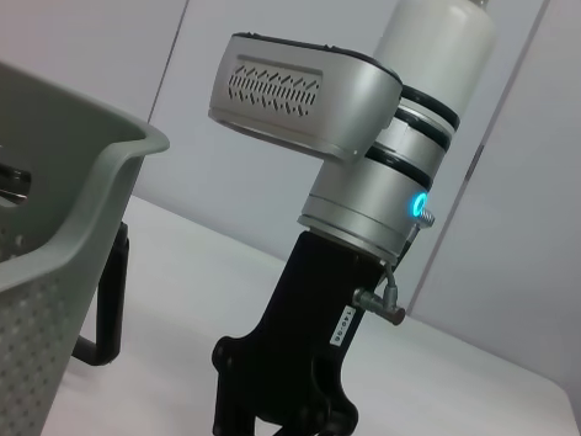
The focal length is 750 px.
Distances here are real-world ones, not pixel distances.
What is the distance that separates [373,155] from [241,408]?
0.143 meters

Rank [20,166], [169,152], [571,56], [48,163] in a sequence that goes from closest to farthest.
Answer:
[48,163]
[20,166]
[571,56]
[169,152]

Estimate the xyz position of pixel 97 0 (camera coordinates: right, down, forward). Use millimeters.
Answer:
(-240, -272, 945)

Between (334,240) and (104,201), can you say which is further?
(334,240)

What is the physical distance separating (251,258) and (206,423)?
401 millimetres

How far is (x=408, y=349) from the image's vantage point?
785 mm

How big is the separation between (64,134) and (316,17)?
0.582m

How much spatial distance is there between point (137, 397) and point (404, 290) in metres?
0.470

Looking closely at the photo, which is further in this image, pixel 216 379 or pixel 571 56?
pixel 571 56

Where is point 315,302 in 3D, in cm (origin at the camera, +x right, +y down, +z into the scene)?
(1.2, 4.2, 36.7)

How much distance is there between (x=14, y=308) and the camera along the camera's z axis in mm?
250

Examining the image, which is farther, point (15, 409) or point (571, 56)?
point (571, 56)

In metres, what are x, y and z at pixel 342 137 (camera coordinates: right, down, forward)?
(0.024, -0.037, 0.341)

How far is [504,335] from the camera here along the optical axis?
877mm

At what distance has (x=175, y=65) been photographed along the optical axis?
933 mm

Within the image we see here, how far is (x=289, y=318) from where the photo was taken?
1.219 feet

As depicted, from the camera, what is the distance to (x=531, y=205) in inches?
33.44

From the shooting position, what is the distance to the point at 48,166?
1.161ft

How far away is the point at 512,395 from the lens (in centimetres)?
77.0

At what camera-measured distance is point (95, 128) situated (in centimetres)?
34.4

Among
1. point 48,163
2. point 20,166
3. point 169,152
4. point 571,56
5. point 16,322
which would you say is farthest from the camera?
point 169,152

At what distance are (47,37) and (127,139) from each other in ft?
2.315

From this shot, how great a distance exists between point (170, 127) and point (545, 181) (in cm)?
45.6
